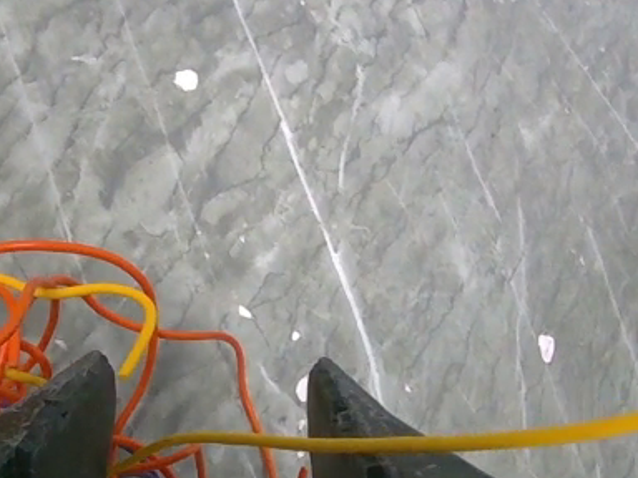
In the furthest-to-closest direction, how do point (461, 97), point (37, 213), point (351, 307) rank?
point (461, 97)
point (351, 307)
point (37, 213)

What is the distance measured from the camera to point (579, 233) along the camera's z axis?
295mm

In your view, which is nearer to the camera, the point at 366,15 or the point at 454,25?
the point at 366,15

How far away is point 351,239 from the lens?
0.746ft

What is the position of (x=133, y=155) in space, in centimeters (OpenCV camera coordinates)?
(-5.0, -2.2, 19.1)

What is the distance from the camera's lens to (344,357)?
0.216m

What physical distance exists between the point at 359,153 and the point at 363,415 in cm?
14.0

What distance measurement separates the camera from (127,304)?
0.179m

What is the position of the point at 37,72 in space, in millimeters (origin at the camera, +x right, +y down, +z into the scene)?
(-73, -43, 181)

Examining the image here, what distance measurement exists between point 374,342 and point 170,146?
8.6cm

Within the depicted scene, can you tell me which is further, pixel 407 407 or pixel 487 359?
pixel 487 359

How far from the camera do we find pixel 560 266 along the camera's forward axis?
28.4 cm

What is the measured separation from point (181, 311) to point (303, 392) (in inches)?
1.71

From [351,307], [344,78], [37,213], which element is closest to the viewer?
[37,213]

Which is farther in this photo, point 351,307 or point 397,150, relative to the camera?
point 397,150

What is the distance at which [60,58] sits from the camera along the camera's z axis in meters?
0.185

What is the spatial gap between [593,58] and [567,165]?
2.32 inches

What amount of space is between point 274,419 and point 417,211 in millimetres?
90

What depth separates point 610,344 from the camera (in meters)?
0.291

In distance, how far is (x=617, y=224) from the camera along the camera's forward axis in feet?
1.021

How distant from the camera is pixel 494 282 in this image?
0.854ft

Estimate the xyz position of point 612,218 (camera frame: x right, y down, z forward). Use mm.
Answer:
(119, -8, 310)

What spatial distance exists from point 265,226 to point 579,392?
0.142 meters
